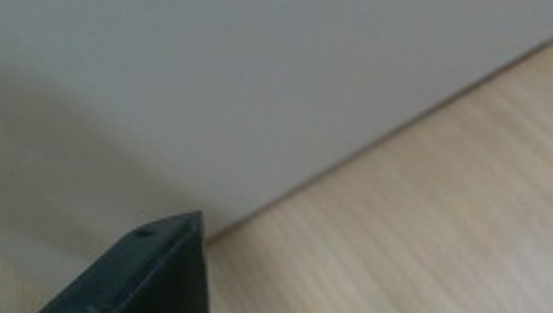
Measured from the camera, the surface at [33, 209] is 23.1 centimetres away.
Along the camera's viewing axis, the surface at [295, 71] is 24.5 centimetres out.
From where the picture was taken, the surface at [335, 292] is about 22.9 centimetres away.
